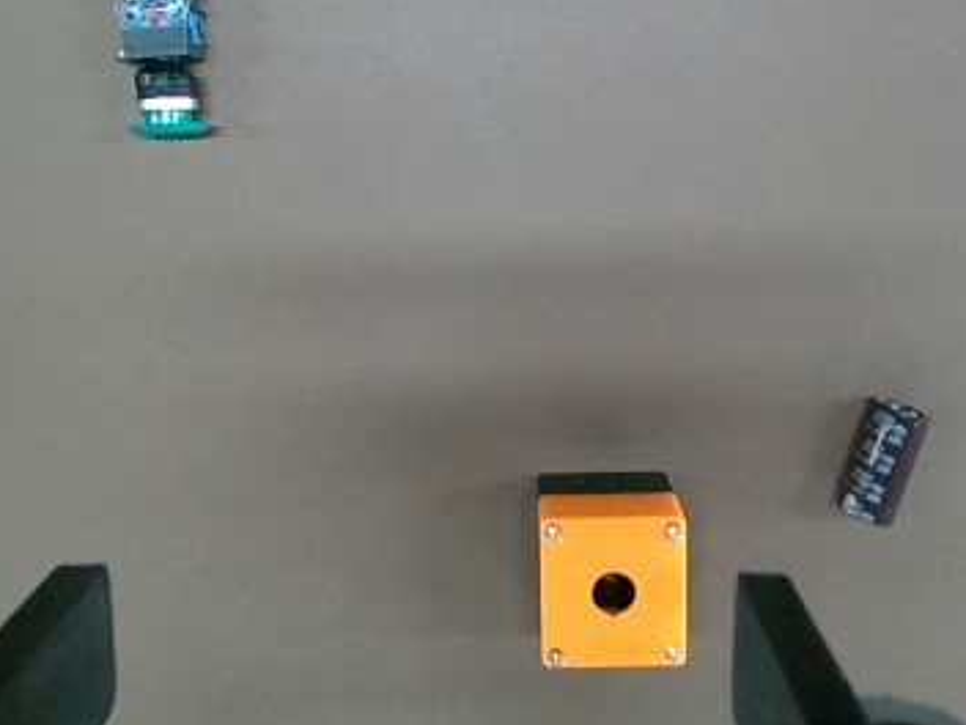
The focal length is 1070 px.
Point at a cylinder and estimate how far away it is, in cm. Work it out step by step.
Position in the image: (885, 459)
Edges: (858, 520), (901, 402)
Apparent size = √((901 − 858)² + (520 − 402)²) = 126 px
Physical size ≈ 6.8 cm
Distance = focal length × physical size / apparent size = 1070 × 6.8 / 126 = 57.7 cm
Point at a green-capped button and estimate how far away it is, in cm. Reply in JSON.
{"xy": [163, 50], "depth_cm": 52.6}
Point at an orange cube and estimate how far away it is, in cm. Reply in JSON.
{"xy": [613, 578], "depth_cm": 53.6}
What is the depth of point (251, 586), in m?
0.591
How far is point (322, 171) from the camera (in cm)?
56.1
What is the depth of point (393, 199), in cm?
56.3
